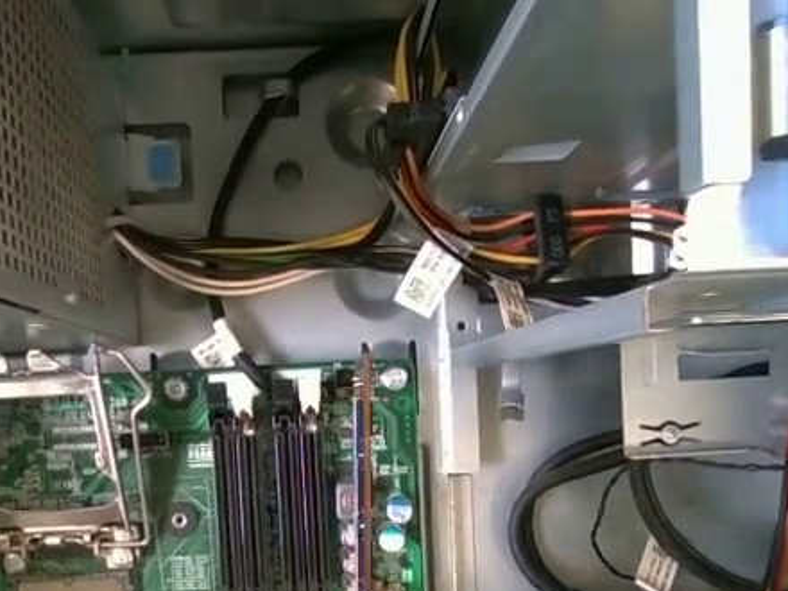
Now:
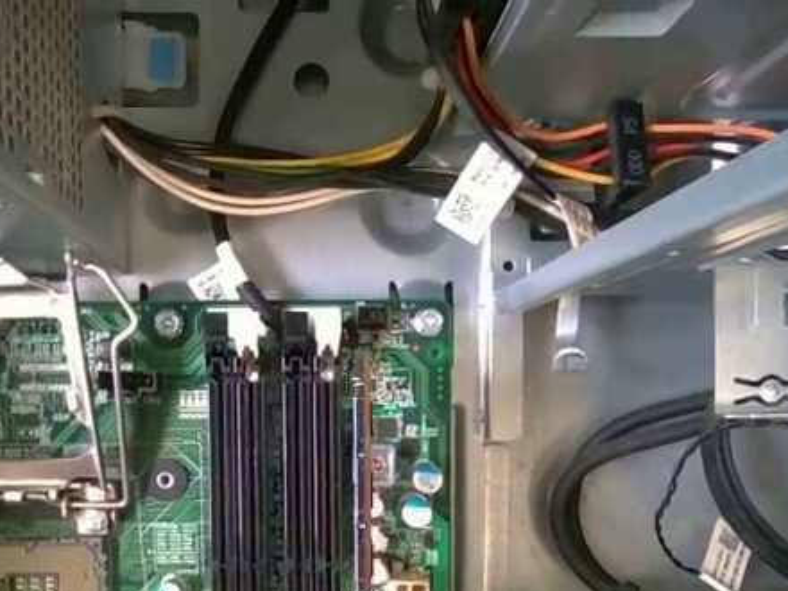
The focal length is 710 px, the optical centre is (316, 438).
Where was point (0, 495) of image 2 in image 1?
[42, 539]
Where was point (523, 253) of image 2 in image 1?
[474, 315]
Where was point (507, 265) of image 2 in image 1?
[460, 325]
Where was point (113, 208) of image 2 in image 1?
[125, 293]
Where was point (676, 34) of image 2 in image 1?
[574, 157]
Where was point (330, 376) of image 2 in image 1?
[314, 429]
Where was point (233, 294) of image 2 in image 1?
[230, 361]
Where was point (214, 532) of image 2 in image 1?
[222, 562]
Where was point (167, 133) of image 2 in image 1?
[168, 234]
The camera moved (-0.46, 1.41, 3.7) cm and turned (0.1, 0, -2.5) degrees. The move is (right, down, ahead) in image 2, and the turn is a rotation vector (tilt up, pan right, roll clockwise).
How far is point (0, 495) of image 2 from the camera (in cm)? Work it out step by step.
Match in image 1: (42, 539)
Lens distortion: small
Corrected for the turn = (42, 539) rotated by (-0.1, 0, 2.5) degrees = (38, 528)
Shift in x = 38 - 0 = 38 px
Pixels from centre = 38 - 316 = -278 px
Depth = (focal length × move right - pixels from centre × move ahead) / shift = (710 × (-0.46) - (-278) × 3.7) / 38 = (-326.6 - (-1028.6)) / 38 = 702 / 38 = 18.5 cm
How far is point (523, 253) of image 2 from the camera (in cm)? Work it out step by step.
Match in image 1: (474, 315)
Lens distortion: small
Corrected for the turn = (474, 315) rotated by (-0.1, 0, 2.5) degrees = (479, 323)
Shift in y = 323 - 253 = 70 px
Pixels from centre = 323 - 438 = -115 px
Depth = (focal length × move down - pixels from centre × move ahead) / shift = (710 × 1.41 - (-115) × 3.7) / 70 = (1001.1 - (-425.5)) / 70 = 1426.6 / 70 = 20.4 cm
